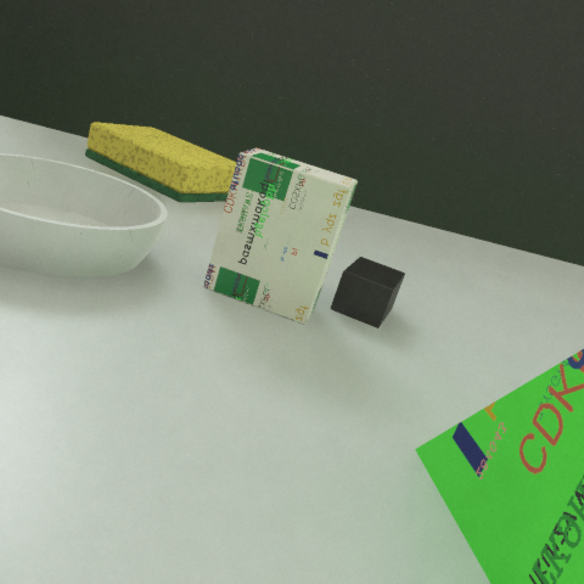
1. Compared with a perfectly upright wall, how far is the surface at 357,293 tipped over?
0°
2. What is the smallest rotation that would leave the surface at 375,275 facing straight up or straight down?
1°
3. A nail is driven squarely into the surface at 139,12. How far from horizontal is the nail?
0°
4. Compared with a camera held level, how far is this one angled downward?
19°
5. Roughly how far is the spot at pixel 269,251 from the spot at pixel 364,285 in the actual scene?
54 millimetres
